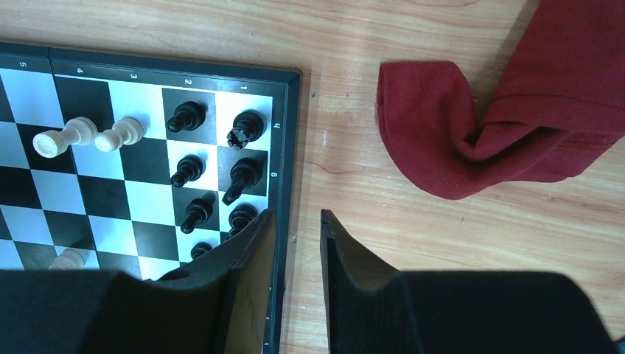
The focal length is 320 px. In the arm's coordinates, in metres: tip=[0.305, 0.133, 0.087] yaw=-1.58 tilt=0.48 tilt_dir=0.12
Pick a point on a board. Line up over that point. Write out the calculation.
Board: pixel (92, 202)
Spot straight below the gripper: (308, 165)
Offset right in the image ≈ -0.149 m
Offset up in the image ≈ -0.025 m
Image right, in the arm's axes = (cos(yaw), sin(yaw)) = (cos(-1.58), sin(-1.58)) = (-0.009, -1.000)
Image up, in the arm's axes = (-sin(yaw), cos(yaw)) = (1.000, -0.009)
Move = offset right × image right + offset up × image up = -0.149 × (-0.009, -1.000) + (-0.025) × (1.000, -0.009) = (-0.024, 0.149) m
Goal = tip + move = (0.305, 0.133) + (-0.024, 0.149) = (0.281, 0.282) m
Length of the move = √((-0.024)² + 0.149²) = 0.151 m
Already lined up (within 0.02 m)? 0.151 ≥ 0.02, so no
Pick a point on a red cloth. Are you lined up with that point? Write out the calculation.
Red cloth: pixel (552, 125)
Spot straight below the gripper: (308, 165)
Offset right in the image ≈ 0.113 m
Offset up in the image ≈ 0.042 m
Image right, in the arm's axes = (cos(yaw), sin(yaw)) = (cos(-1.58), sin(-1.58)) = (-0.009, -1.000)
Image up, in the arm's axes = (-sin(yaw), cos(yaw)) = (1.000, -0.009)
Move = offset right × image right + offset up × image up = 0.113 × (-0.009, -1.000) + 0.042 × (1.000, -0.009) = (0.041, -0.113) m
Goal = tip + move = (0.305, 0.133) + (0.041, -0.113) = (0.346, 0.020) m
Length of the move = √(0.041² + (-0.113)²) = 0.120 m
Lined up (within 0.02 m)? 0.120 ≥ 0.02, so no
